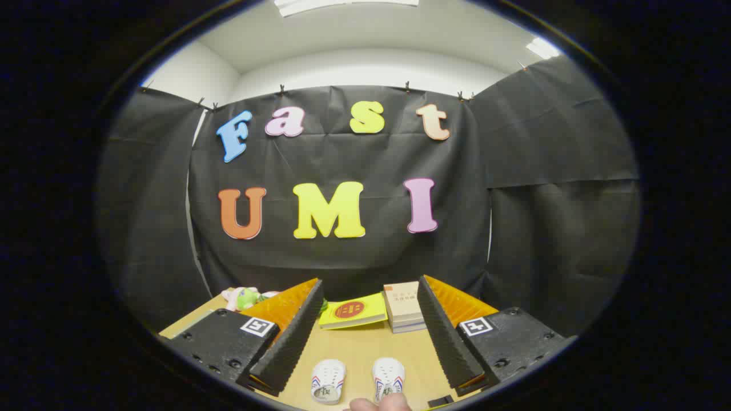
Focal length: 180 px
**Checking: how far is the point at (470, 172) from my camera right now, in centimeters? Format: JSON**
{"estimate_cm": 96.1}

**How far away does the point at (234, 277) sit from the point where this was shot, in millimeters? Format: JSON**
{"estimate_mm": 766}

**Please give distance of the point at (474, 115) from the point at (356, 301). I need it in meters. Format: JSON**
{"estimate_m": 1.443}

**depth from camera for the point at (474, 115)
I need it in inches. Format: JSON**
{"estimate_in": 37.6}

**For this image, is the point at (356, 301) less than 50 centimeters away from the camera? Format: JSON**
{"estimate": false}

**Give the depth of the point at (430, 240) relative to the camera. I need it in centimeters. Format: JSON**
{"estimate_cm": 93.7}

